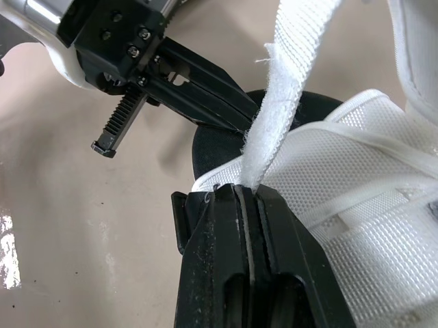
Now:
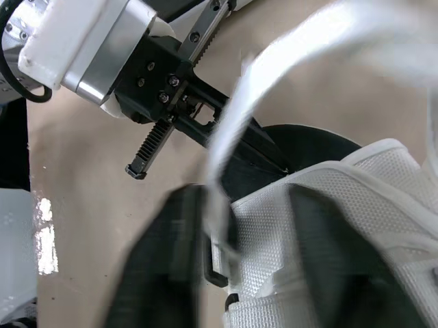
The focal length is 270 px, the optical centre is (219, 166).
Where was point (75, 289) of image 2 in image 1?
[41, 292]
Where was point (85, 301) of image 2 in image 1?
[52, 303]
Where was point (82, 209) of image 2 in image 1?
[46, 203]
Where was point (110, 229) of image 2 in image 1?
[79, 221]
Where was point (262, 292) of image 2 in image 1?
hidden
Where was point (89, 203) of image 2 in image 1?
[55, 196]
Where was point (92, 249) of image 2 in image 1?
[59, 246]
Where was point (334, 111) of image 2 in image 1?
[312, 77]
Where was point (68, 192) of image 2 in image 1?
[30, 186]
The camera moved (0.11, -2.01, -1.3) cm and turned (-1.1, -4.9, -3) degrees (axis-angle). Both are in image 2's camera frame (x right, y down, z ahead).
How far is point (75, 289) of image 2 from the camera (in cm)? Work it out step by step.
Match in image 1: (41, 292)
Lens distortion: small
Without the rotation = (41, 292) rotated by (1.1, 4.9, 3) degrees = (68, 271)
Disparity in y = 271 - 289 = -18 px
Pixels from centre = 271 - 166 = 105 px
Depth = (focal length · move down - pixels from centre · move ahead) / disparity = (270 · (-2.01) - 105 · (-1.3)) / (-18) = (-542.7 - (-136.5)) / (-18) = -406.2 / (-18) = 22.6 cm
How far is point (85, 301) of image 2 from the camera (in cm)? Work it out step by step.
Match in image 1: (52, 303)
Lens distortion: small
Without the rotation = (52, 303) rotated by (1.1, 4.9, 3) degrees = (77, 282)
Disparity in y = 282 - 301 = -19 px
Pixels from centre = 282 - 166 = 116 px
Depth = (focal length · move down - pixels from centre · move ahead) / disparity = (270 · (-2.01) - 116 · (-1.3)) / (-19) = (-542.7 - (-150.8)) / (-19) = -391.9 / (-19) = 20.6 cm
